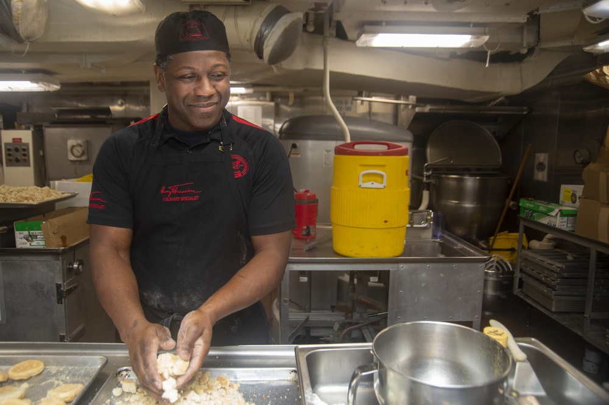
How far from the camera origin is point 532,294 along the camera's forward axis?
3.53 meters

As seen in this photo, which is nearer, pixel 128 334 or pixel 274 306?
pixel 128 334

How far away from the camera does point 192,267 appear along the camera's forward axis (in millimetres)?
1382

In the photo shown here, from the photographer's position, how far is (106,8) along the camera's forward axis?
90.8 inches

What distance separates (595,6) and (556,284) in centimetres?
208

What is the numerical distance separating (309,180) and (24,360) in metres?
3.10

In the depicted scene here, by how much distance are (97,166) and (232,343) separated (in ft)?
2.56

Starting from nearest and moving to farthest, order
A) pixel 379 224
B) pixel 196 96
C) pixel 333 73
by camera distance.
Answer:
pixel 196 96, pixel 379 224, pixel 333 73

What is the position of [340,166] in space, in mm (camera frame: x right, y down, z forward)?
(200, -200, 2262)

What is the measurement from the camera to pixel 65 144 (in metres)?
5.20

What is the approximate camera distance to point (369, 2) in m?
2.89

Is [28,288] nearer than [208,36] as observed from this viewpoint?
No

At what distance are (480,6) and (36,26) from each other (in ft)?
9.56

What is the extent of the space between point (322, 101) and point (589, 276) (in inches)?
136

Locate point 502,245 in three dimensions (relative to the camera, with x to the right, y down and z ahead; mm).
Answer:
(2173, 472, 4426)

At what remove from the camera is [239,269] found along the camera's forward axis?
56.2 inches

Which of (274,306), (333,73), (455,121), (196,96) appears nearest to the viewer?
(196,96)

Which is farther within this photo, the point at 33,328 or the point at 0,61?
the point at 0,61

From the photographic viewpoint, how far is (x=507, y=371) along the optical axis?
74 centimetres

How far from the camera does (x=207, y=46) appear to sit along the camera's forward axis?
1.25m

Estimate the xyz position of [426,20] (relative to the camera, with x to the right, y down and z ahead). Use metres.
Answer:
(0.89, -1.33, 2.93)

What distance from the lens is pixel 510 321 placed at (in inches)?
154

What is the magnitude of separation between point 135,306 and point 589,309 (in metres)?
3.13
